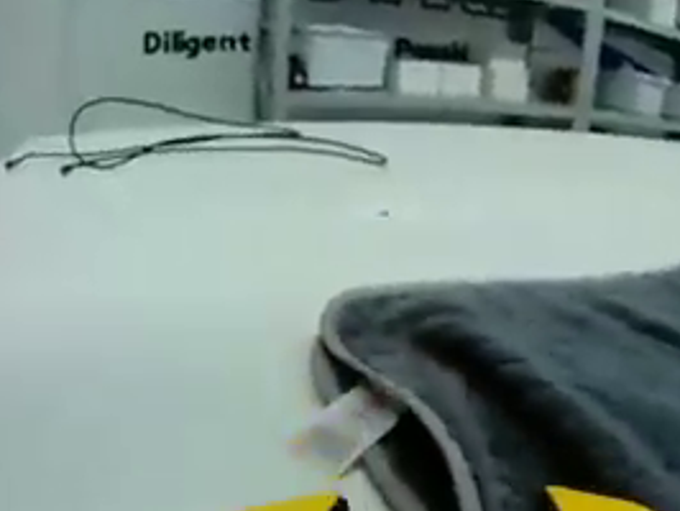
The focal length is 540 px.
**Point (650, 31): less than 2m from camera?**
no

**Measure point (162, 146) to point (650, 31), straight line. Answer in metres.**
~3.00m

**Guess how far point (162, 146) is from the lens. Answer in metres.**
~0.77m

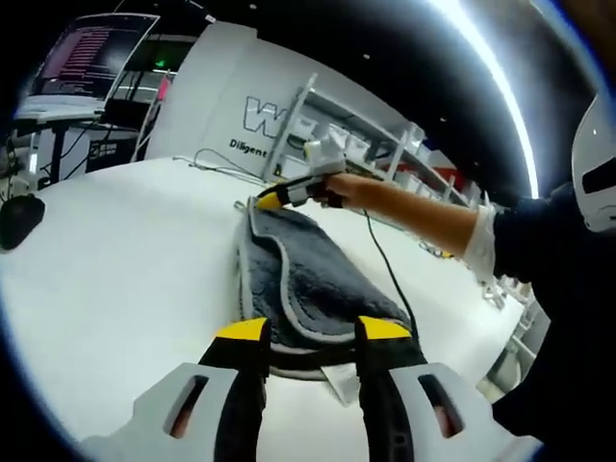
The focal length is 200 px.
**Point (292, 142): less than 1m from camera?**
no

**Measure point (399, 153) to point (292, 142), straight line. Answer in metres.**
~1.53m

**Guess how far point (399, 153) is from the lens. Answer in metres.**
~2.55m

